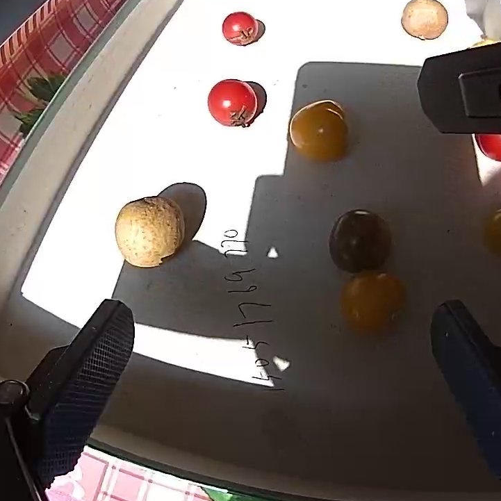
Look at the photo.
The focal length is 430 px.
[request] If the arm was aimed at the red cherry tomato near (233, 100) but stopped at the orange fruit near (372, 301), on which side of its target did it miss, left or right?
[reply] right
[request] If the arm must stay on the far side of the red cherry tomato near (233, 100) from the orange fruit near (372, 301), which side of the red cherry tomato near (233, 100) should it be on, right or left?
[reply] left
